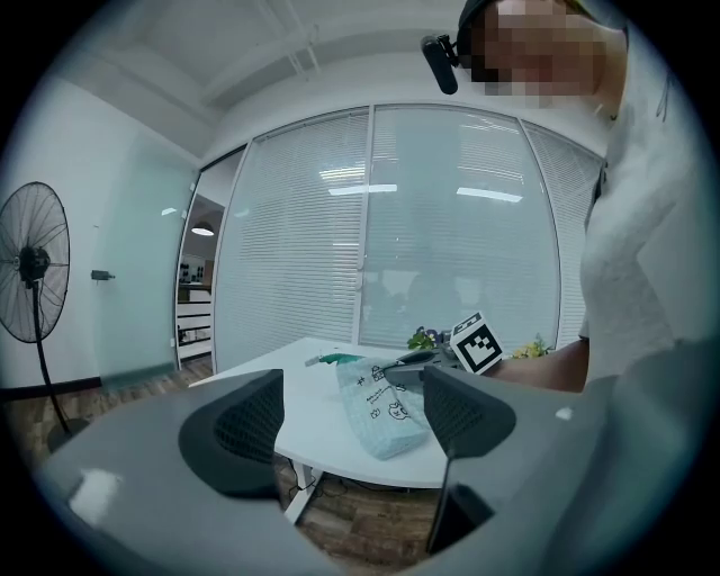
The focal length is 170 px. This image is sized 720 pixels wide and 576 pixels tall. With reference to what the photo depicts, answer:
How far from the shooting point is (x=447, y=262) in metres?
0.743

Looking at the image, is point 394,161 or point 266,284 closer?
point 394,161

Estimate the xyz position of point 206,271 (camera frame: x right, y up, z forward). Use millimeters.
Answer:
(-2933, 294, 2565)

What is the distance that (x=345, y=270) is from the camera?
84.9 centimetres

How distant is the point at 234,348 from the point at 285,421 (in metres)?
1.068

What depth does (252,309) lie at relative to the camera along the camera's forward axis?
3.196ft

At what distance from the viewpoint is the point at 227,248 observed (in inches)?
41.94

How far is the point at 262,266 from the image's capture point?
0.978 m

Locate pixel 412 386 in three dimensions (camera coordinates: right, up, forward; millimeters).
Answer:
(85, -165, 251)

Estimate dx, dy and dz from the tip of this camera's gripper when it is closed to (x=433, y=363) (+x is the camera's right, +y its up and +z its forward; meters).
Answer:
(0.106, -0.067, 0.130)

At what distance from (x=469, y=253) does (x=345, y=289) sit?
63.0 centimetres

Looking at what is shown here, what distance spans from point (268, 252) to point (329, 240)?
0.420m

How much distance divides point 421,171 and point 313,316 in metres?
0.984

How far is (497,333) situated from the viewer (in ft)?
2.195

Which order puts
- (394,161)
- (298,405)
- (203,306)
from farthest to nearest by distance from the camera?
(203,306), (394,161), (298,405)

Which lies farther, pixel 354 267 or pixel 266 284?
pixel 266 284

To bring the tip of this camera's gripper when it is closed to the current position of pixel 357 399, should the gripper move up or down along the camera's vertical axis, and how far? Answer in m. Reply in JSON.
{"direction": "down", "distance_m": 0.139}

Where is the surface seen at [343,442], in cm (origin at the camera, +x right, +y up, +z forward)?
(-2.8, -25.9, 22.2)

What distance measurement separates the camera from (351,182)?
2.890ft

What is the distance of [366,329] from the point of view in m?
0.806

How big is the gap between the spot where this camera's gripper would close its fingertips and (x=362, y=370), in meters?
0.197

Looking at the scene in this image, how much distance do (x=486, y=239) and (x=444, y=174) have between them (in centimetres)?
40.9

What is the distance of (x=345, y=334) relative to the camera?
2.709ft

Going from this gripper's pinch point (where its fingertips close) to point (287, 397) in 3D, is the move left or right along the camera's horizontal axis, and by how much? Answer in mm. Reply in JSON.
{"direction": "left", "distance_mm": 175}

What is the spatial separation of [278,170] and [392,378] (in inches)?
55.90

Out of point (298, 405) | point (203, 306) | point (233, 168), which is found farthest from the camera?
point (203, 306)

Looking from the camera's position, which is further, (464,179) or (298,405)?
(464,179)
